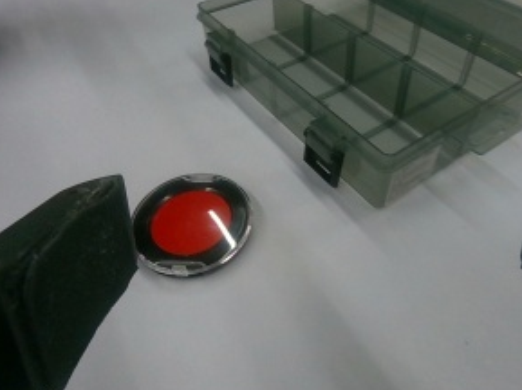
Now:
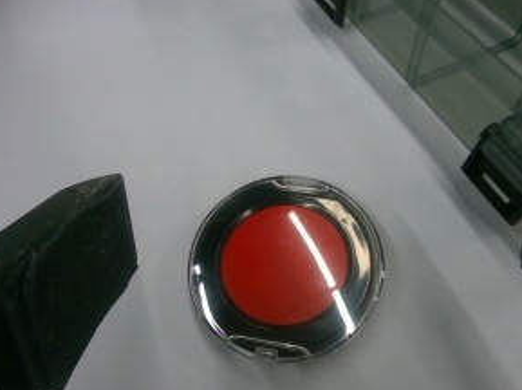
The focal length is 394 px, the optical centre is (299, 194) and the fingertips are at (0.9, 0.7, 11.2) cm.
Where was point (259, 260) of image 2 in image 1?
[175, 222]
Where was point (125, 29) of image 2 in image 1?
[81, 99]
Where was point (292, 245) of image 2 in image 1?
[197, 212]
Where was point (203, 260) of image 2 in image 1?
[139, 226]
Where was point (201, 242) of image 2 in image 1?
[137, 217]
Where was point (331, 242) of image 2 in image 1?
[222, 208]
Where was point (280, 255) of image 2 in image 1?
[190, 219]
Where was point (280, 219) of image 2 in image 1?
[189, 199]
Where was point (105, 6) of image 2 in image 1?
[66, 85]
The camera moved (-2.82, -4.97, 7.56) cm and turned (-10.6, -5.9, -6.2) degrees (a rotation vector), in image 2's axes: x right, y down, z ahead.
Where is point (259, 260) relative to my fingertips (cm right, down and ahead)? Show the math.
Match in image 1: (175, 222)
Lens distortion: small
Corrected for the turn = (175, 222) rotated by (10.6, 5.9, 6.2) degrees = (219, 138)
Shift in y = 138 - 260 = -122 px
Pixels from centre = 138 - 194 = -56 px
Depth = (focal length · move down - pixels from centre · move ahead) / shift = (394 · (-4.97) - (-56) · 7.56) / (-122) = (-1958.18 - (-423.36)) / (-122) = -1534.82 / (-122) = 12.6 cm
Right of the camera = (x - centre x) · depth / focal length = (259 - 299) · 12.6 / 394 = -1.3 cm
Down from the camera = (y - centre y) · depth / focal length = (260 - 194) · 12.6 / 394 = 2.1 cm
From the fingertips = (right, down, depth) - fingertips = (-1.3, 2.1, 12.6) - (0.9, 0.7, 11.2) = (-2.2, 1.4, 1.4) cm
Between the fingers? no
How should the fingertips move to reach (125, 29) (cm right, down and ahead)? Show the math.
Match in image 1: (81, 99)
Lens distortion: small
Corrected for the turn = (81, 99) rotated by (10.6, 5.9, 6.2) degrees = (134, 2)
Shift in y = 2 - 29 = -27 px
Pixels from centre = 2 - 194 = -192 px
Depth = (focal length · move down - pixels from centre · move ahead) / shift = (394 · (-4.97) - (-192) · 7.56) / (-27) = (-1958.18 - (-1451.52)) / (-27) = -506.66 / (-27) = 18.8 cm
Right of the camera = (x - centre x) · depth / focal length = (125 - 299) · 18.8 / 394 = -8.3 cm
Down from the camera = (y - centre y) · depth / focal length = (29 - 194) · 18.8 / 394 = -7.9 cm
From the fingertips = (right, down, depth) - fingertips = (-8.3, -7.9, 18.8) - (0.9, 0.7, 11.2) = (-9.2, -8.6, 7.6) cm
Between the fingers? no
